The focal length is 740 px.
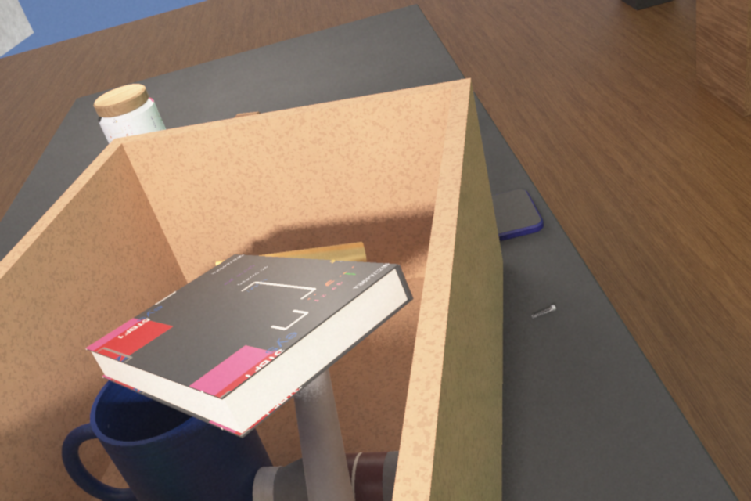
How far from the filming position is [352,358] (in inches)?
22.78

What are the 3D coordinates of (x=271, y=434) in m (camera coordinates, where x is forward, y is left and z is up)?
(0.532, 0.074, -0.132)

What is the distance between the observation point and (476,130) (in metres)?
0.55

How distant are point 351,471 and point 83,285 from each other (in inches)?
9.77

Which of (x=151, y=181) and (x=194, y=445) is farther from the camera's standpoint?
(x=151, y=181)

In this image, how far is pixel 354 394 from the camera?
54.6 centimetres

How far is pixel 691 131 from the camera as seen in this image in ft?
6.62

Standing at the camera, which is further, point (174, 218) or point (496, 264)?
point (174, 218)

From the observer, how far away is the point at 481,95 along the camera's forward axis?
8.317 ft

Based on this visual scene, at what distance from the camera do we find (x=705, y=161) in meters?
1.88

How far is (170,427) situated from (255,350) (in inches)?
6.98

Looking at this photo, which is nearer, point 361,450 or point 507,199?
point 361,450

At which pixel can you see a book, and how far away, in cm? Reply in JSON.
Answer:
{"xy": [250, 334], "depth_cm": 37.5}

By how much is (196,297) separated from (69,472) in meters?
0.13

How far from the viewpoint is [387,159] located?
58.2 cm

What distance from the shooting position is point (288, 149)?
1.934 ft

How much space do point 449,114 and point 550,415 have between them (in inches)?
8.33

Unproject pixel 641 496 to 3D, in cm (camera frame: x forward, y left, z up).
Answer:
(42.7, -15.3, -14.1)
